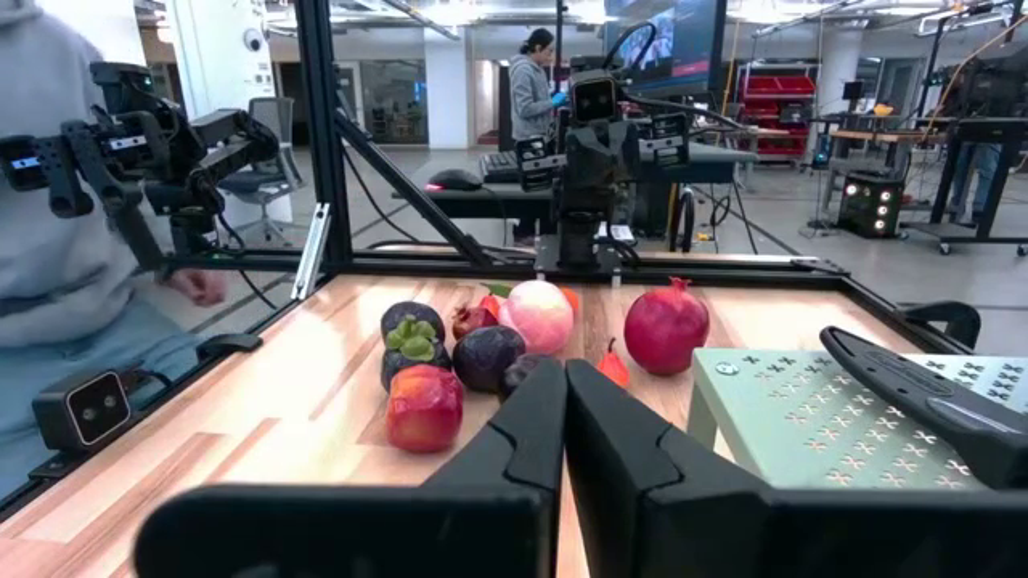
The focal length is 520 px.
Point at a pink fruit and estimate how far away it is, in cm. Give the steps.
Pixel: (537, 313)
Edge pixels: (514, 288), (564, 344)
Size in pixels = √((564 - 514)² + (344 - 288)²) = 75 px
Real size ≈ 7.5 cm
Distance = focal length × real size / size in pixels = 520 × 7.5 / 75 = 52.0 cm
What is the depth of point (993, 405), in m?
0.177
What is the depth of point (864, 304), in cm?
66.5
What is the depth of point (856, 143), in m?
4.934
